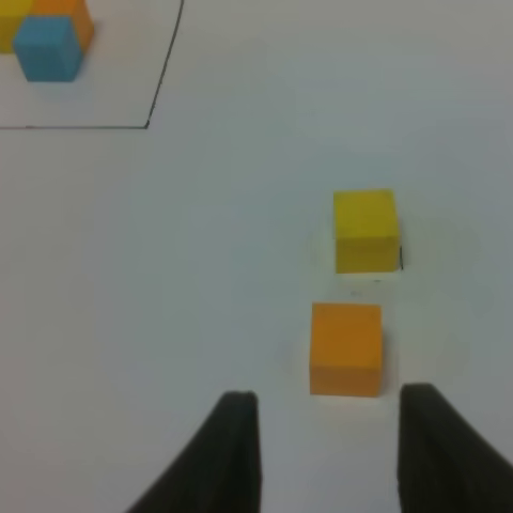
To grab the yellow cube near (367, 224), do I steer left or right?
Right
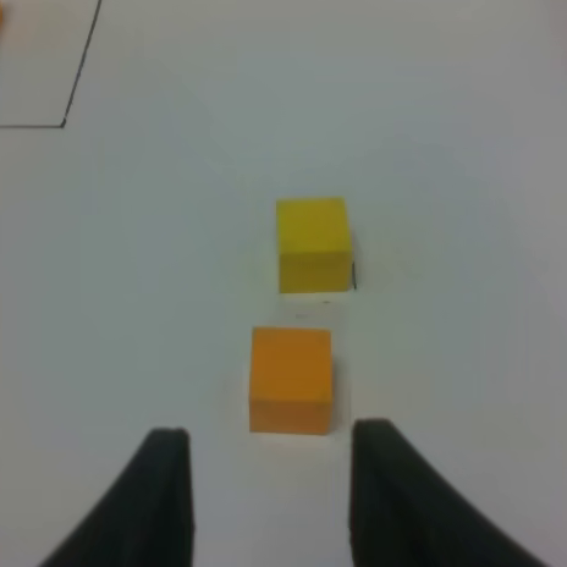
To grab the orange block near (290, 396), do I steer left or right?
Right
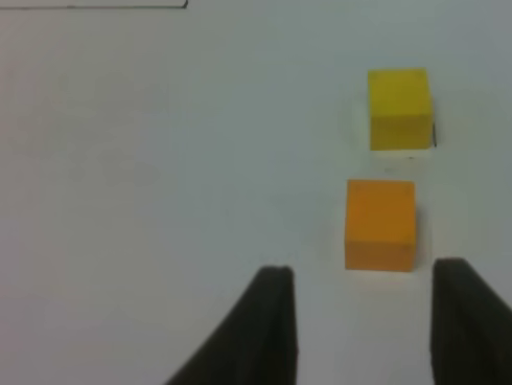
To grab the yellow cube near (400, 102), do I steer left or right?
Right
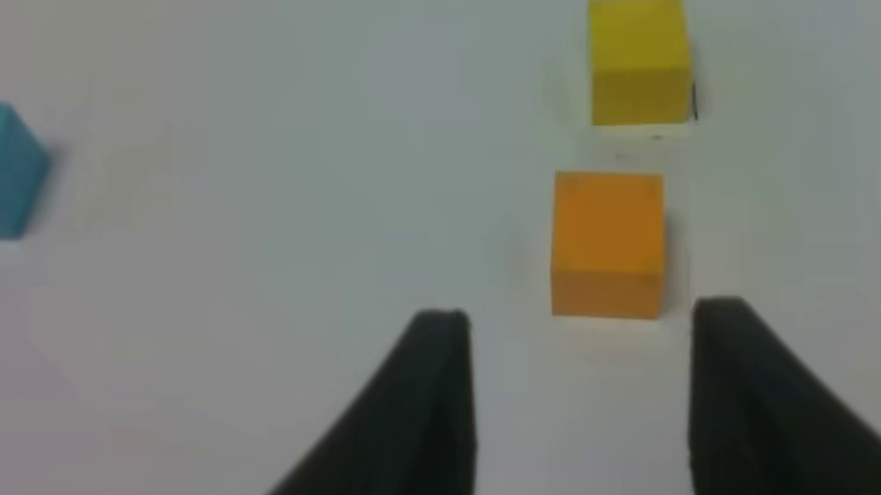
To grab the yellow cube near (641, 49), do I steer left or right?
Right
